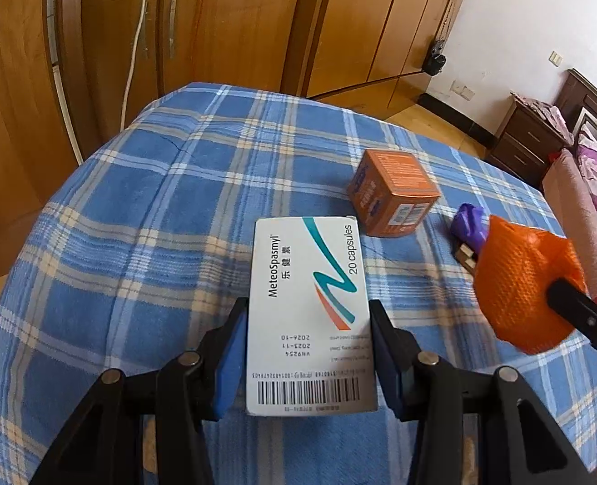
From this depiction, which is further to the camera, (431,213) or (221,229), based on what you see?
(431,213)

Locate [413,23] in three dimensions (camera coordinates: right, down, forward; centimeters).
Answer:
(51.3, -99.6, 90.0)

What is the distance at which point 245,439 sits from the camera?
0.107 metres

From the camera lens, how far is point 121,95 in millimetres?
584

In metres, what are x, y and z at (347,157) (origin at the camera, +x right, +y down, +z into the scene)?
(0.045, -0.080, 0.251)

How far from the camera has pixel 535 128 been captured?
114.2 centimetres

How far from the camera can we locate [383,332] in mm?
92

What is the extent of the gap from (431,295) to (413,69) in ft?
5.273

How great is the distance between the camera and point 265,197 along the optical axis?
200 millimetres

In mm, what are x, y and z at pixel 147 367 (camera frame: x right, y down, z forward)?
(-77, 64, 117)

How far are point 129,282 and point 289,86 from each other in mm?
761

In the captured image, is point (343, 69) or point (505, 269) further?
point (343, 69)

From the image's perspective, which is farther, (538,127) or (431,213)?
(538,127)

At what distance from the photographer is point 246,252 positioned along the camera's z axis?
17.1 centimetres

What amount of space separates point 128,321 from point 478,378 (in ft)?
0.525

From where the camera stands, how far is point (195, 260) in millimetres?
159

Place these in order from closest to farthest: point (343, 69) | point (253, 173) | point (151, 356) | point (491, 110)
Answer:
point (151, 356)
point (253, 173)
point (343, 69)
point (491, 110)

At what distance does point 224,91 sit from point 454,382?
0.347m

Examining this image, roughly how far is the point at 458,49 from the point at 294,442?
229.1 centimetres

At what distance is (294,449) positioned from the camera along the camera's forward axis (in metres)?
0.108

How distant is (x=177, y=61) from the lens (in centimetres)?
50.8

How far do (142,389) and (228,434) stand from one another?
2.55 inches

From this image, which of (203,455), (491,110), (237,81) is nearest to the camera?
(203,455)
